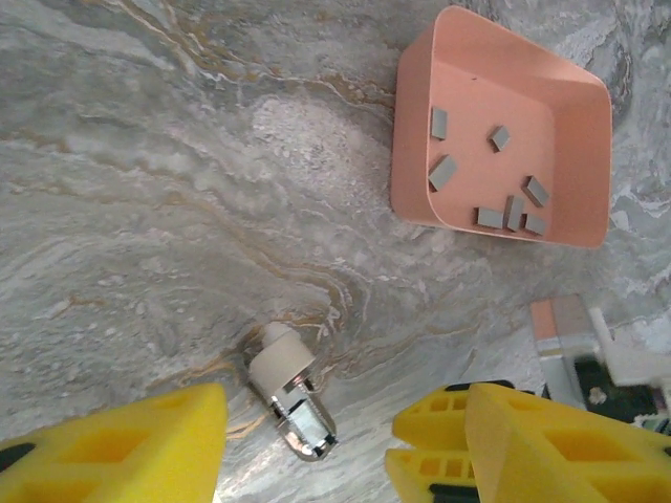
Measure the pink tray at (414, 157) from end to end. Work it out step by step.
True span ~ 13.7 cm
Edge pixels: (492, 235), (516, 33)
Apparent span = sqrt((516 - 492)**2 + (235 - 33)**2) = 203 px
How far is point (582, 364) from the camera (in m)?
0.157
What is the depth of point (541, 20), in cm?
34.5
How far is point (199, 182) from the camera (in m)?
0.208
